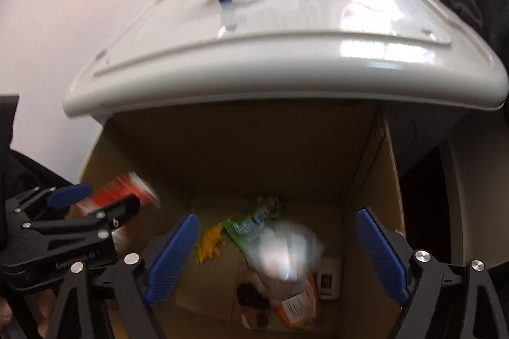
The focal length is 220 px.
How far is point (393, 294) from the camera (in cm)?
6.2
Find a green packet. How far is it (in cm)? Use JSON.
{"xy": [244, 231], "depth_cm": 39.9}
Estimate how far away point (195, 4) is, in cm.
31.0
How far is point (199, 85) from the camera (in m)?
0.17
